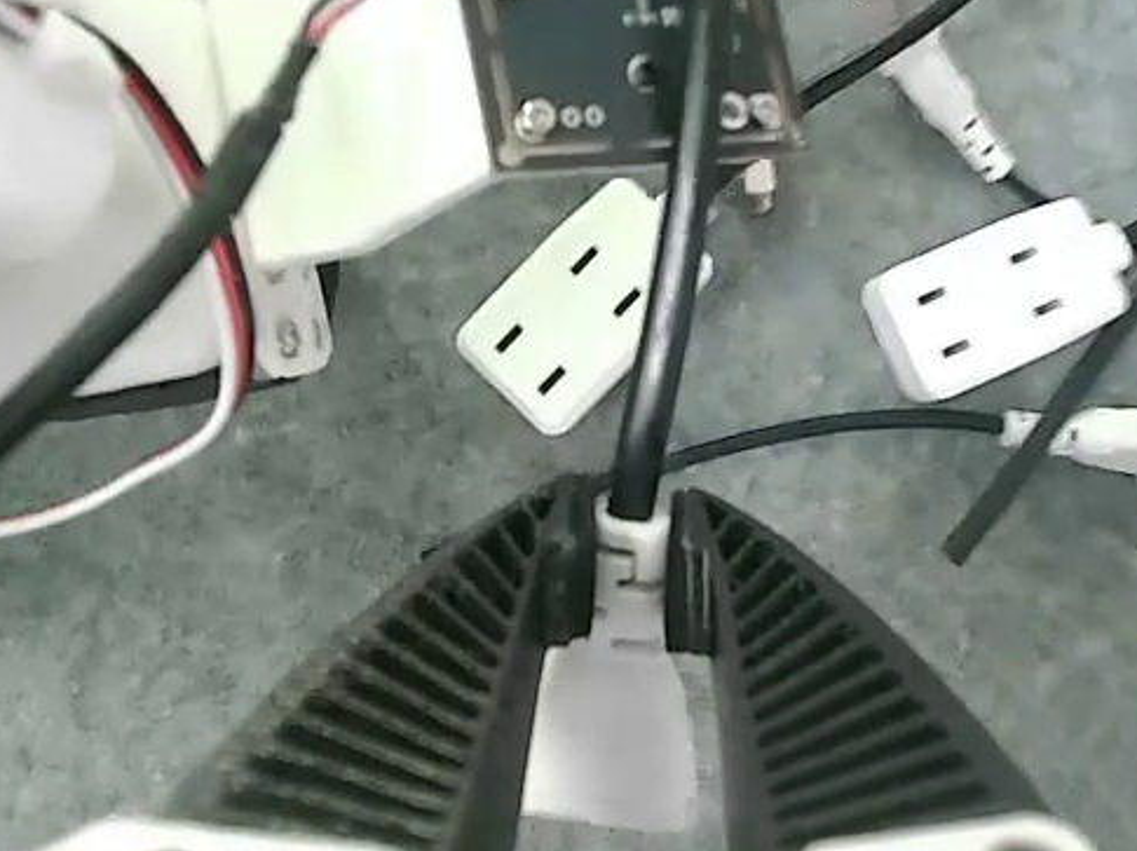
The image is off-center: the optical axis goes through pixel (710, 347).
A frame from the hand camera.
[request] Report x, y, z in millimeters for the loose white two-prong plug, relative to the camera, with axes x right, y down, z forward.
[reply] (89, 19, 223)
